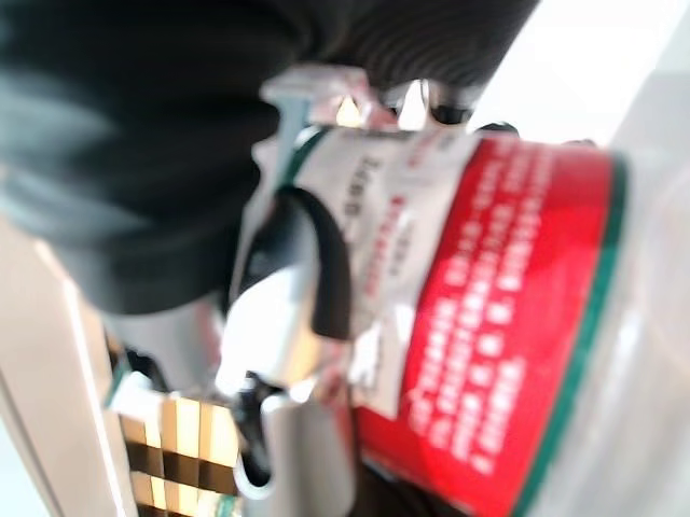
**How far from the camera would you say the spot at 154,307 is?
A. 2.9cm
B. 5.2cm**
B

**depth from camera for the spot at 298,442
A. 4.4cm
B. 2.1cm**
A

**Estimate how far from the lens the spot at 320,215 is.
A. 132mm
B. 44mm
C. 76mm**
B

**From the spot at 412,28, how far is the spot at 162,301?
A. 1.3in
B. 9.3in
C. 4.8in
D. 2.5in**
D

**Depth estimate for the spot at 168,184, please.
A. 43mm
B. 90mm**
A

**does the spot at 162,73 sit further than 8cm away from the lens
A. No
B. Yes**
A

